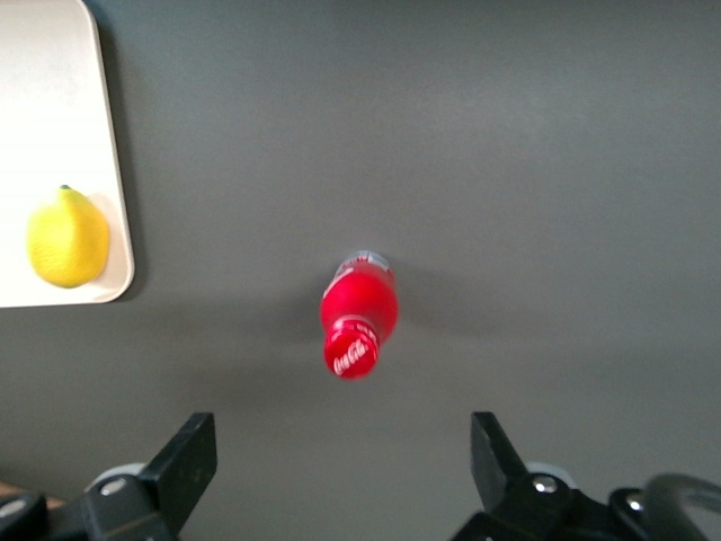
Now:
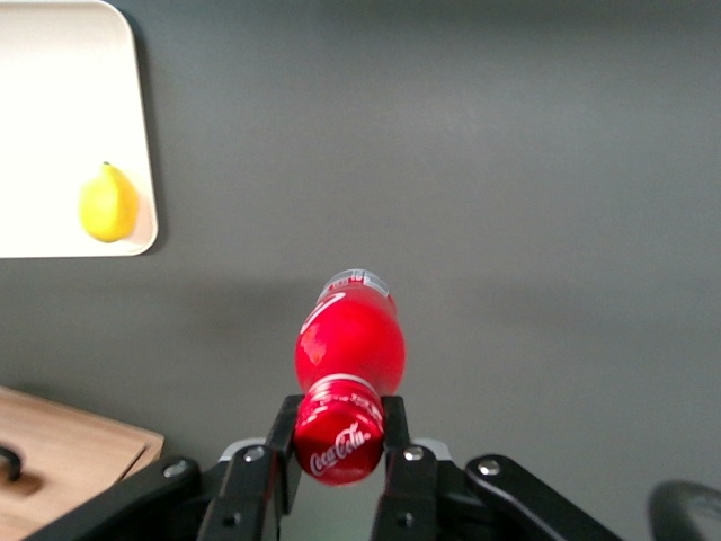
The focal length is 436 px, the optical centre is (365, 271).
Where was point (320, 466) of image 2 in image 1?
moved
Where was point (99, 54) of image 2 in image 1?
[56, 52]
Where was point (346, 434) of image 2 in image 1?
moved
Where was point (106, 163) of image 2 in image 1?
[64, 187]
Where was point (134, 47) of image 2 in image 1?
[98, 42]
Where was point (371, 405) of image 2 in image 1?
moved
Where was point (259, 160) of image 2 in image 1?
[258, 176]
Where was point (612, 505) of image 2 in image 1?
out of view
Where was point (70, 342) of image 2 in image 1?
[30, 413]
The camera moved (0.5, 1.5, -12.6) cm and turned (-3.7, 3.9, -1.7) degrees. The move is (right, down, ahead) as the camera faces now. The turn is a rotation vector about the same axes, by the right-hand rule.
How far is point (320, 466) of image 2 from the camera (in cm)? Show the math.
In image 1: it moved, so can't triangulate
Depth ≈ 12.4 cm
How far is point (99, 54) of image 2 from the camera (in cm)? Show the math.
In image 1: (56, 52)
Lens distortion: small
Without the rotation = (56, 52) rotated by (3.7, -3.9, 1.7) degrees = (4, -8)
Disparity in x = 4 - 99 = -95 px
Pixels from centre = 4 - 365 = -361 px
Depth = (focal length × move right - pixels from centre × move ahead) / disparity = (436 × 0.5 - (-361) × (-12.6)) / (-95) = (218 - 4548.6) / (-95) = -4330.6 / (-95) = 45.6 cm
